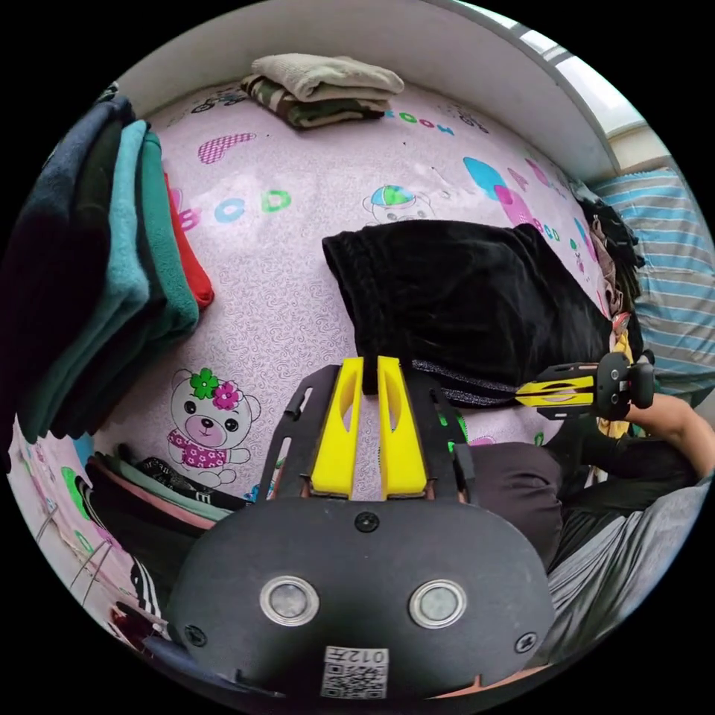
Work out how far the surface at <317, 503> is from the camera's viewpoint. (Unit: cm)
Approx. 5.1 centimeters
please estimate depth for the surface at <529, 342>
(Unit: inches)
Approx. 11.1 inches
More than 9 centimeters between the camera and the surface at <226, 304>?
Yes
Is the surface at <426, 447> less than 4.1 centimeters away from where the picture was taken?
No
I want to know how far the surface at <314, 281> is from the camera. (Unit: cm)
Approx. 22.1 centimeters
